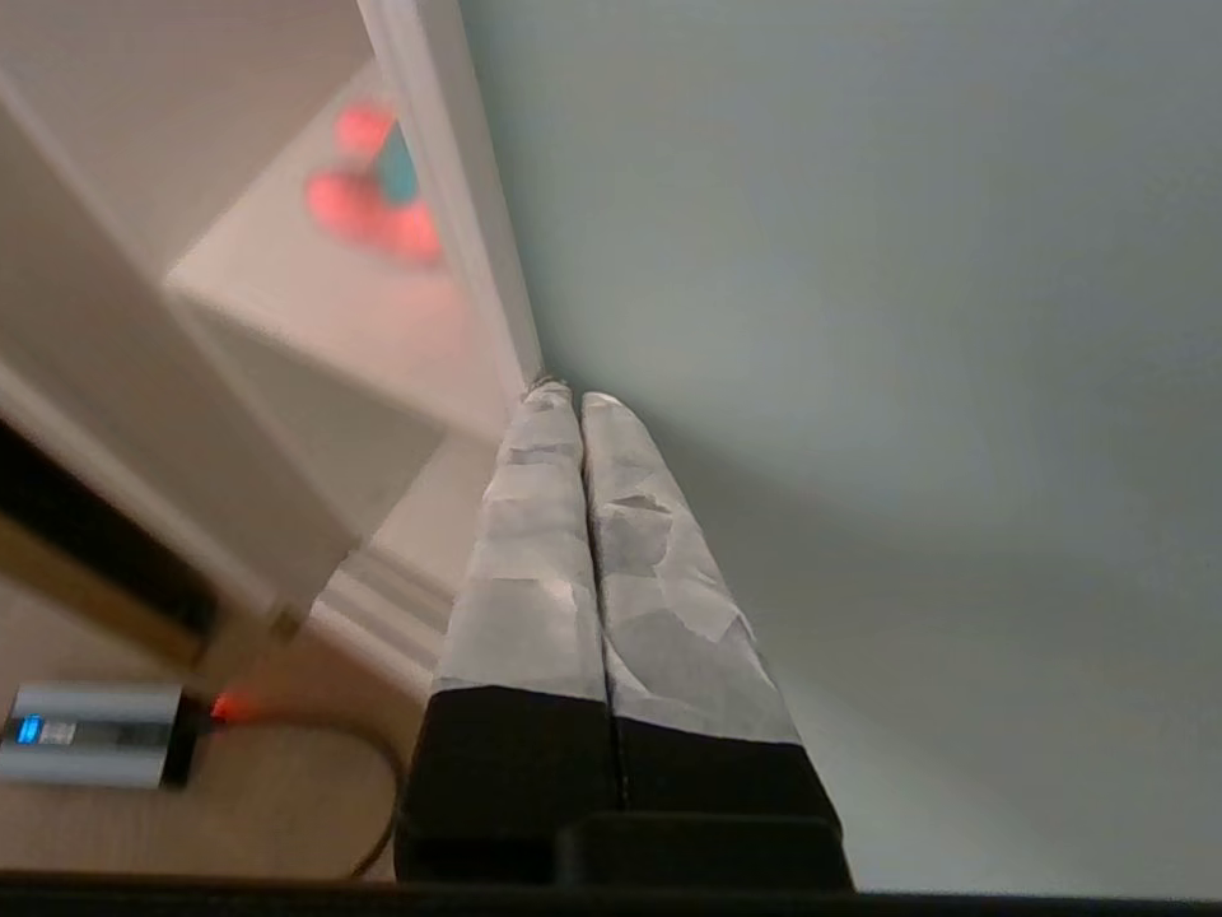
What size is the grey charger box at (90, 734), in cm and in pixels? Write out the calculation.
True size ≈ 24.1 cm
Endpoints: (2, 733), (198, 736)
Size in the image = √((198 − 2)² + (736 − 733)²) = 196 px
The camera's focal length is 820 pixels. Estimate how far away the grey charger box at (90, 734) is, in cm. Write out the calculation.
Distance = focal length × true size / size in the image = 820 × 24.1 / 196 = 100.8 cm
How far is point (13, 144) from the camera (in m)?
0.496
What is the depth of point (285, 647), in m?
1.036
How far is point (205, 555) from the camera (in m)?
0.863
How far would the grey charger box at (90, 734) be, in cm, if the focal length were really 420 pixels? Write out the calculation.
Distance = focal length × true size / size in the image = 420 × 24.1 / 196 = 51.6 cm
